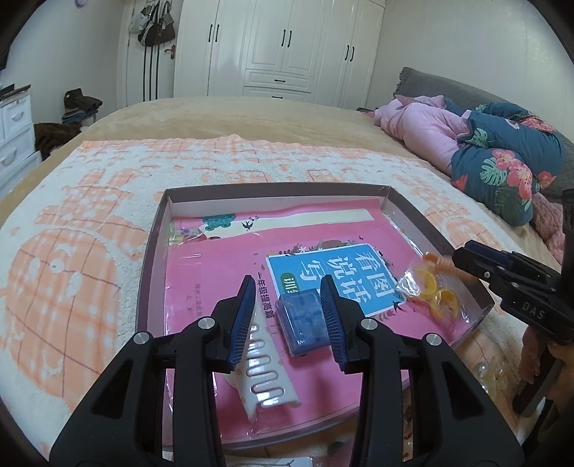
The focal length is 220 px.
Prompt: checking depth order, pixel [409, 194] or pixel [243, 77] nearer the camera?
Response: Pixel [409, 194], it seems.

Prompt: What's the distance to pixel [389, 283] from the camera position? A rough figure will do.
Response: 20 centimeters from the camera.

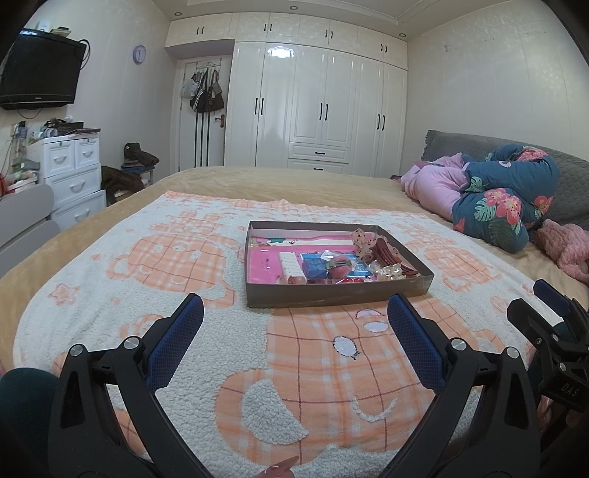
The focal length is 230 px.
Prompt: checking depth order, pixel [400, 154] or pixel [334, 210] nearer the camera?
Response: Pixel [334, 210], it seems.

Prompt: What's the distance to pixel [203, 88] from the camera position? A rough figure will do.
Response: 258 centimeters from the camera.

